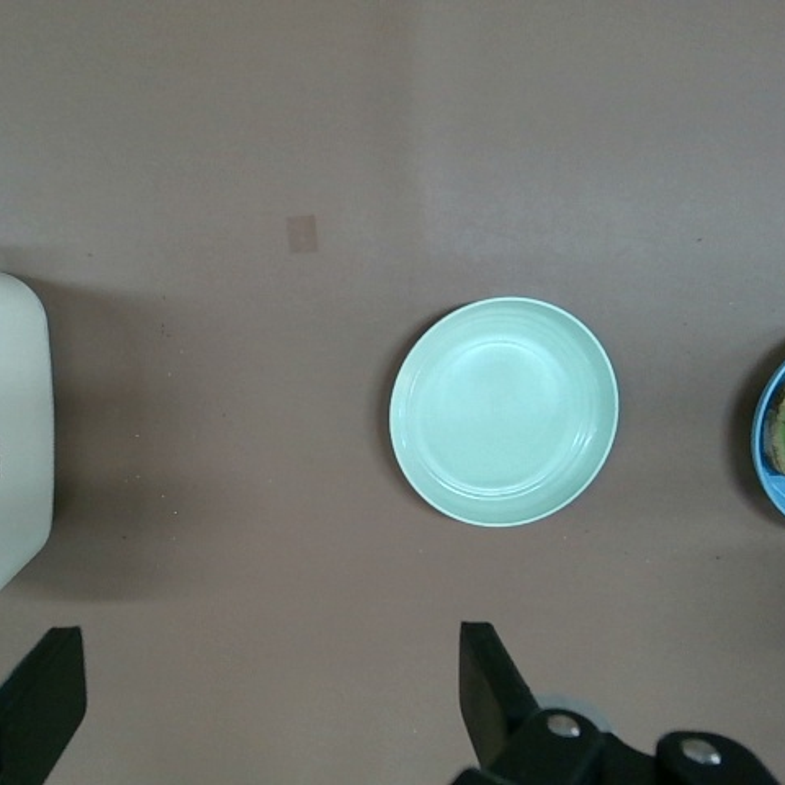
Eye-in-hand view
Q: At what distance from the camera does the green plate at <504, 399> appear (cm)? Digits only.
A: 55.4
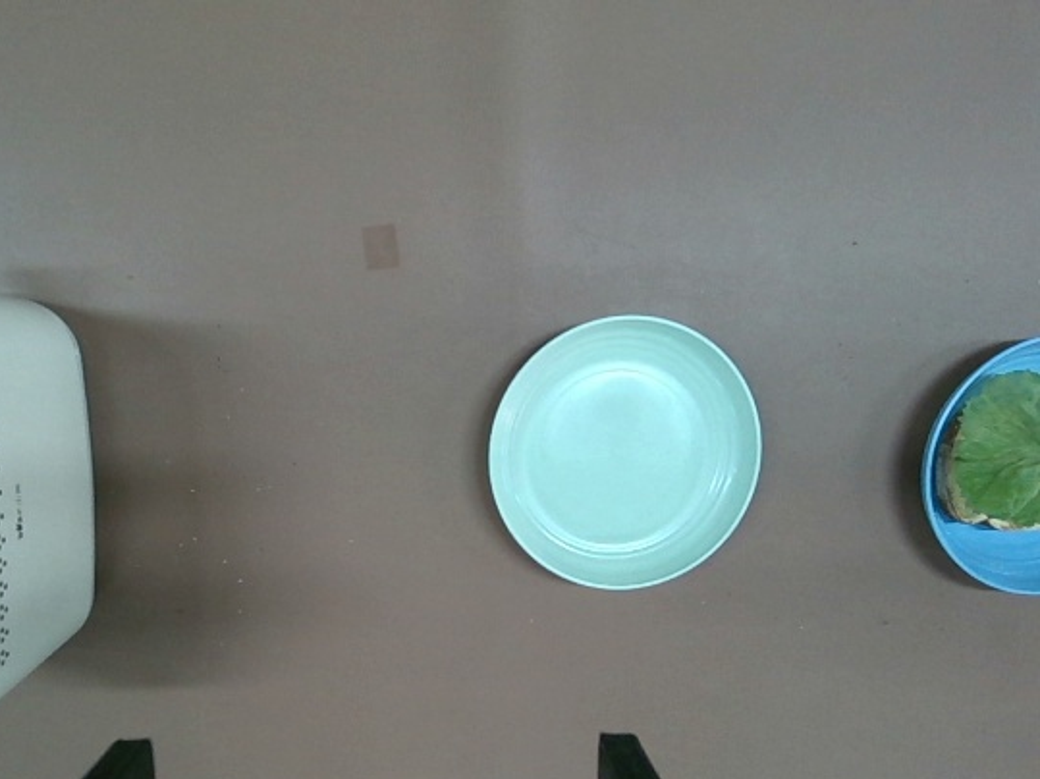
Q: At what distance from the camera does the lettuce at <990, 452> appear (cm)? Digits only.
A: 54.6
